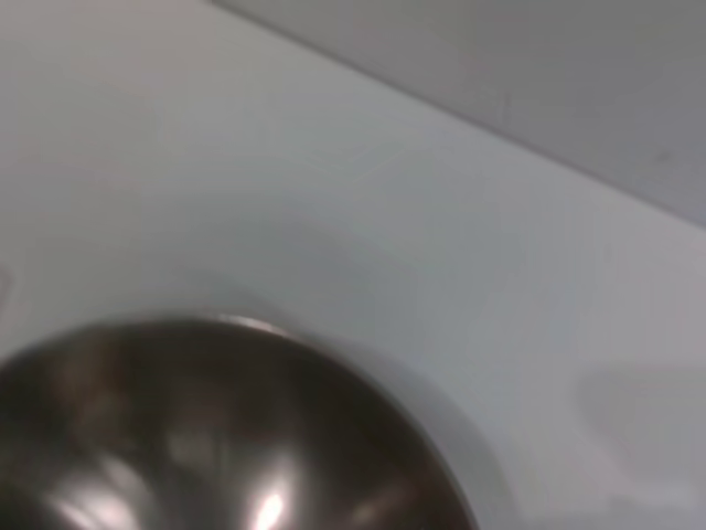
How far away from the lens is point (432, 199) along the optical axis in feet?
1.38

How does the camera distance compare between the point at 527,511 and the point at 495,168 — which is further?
the point at 495,168

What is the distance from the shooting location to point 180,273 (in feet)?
1.23

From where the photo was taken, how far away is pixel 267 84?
1.449 feet

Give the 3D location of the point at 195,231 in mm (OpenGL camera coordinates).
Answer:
(-95, 20, -387)

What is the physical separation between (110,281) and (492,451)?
22.5cm

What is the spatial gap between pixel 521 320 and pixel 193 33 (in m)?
0.28

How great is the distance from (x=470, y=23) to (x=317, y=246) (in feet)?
0.56

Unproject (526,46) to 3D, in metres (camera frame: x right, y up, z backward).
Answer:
(0.103, 0.136, -0.417)

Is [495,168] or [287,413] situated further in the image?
[495,168]

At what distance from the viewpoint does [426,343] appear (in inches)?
14.80

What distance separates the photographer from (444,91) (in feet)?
1.48

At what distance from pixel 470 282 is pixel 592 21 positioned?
168mm

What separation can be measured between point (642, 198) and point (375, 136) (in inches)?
7.33

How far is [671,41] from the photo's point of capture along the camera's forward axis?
38.6 cm

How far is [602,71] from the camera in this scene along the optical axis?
41.4 cm

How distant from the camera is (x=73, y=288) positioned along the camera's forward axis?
36.3 centimetres

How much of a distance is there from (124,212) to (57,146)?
6.2 cm

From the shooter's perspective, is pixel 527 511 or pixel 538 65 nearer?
pixel 527 511

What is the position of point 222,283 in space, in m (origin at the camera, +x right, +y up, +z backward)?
(-0.077, -0.009, -0.374)

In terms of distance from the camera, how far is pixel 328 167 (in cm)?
42.0
